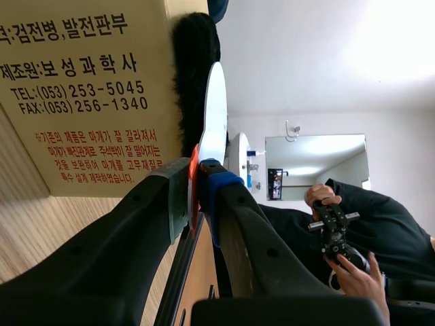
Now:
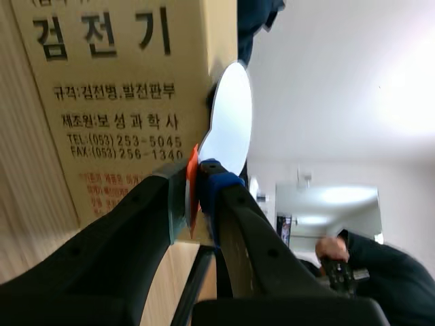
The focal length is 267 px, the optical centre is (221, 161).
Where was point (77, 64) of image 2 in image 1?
out of view
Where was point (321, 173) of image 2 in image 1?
[310, 124]
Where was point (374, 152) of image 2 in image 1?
[361, 99]
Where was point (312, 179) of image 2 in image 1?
[301, 131]
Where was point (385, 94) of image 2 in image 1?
[374, 36]
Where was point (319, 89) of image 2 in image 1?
[305, 35]
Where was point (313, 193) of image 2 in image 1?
[302, 145]
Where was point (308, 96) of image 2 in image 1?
[294, 44]
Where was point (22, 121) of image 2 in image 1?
out of view
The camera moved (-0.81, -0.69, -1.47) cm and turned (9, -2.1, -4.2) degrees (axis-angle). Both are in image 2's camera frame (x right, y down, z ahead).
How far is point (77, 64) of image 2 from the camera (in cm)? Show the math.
Match in image 1: out of view, so can't triangulate
Estimated depth ≈ 13.6 cm
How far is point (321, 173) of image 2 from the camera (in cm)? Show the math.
Match in image 1: (310, 124)
Lens distortion: small
Corrected for the turn = (310, 124) rotated by (-9, 2.1, 4.2) degrees = (321, 173)
Disparity in x = 321 - 321 = 0 px, too small to triangulate
Estimated depth ≈ 243.2 cm
